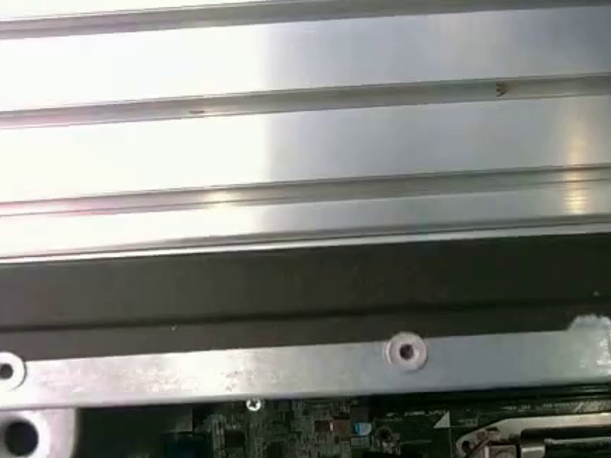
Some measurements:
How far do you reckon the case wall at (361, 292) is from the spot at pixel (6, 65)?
9.9 in or so.
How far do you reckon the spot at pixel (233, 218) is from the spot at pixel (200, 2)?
3.8 in or so.
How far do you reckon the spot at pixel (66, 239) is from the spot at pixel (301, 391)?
8.4 in or so.
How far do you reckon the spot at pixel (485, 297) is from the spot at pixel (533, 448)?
6.5 in or so.
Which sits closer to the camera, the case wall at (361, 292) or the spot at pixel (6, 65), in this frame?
The case wall at (361, 292) sits closer.
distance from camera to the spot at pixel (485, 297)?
2.6 in, roughly.
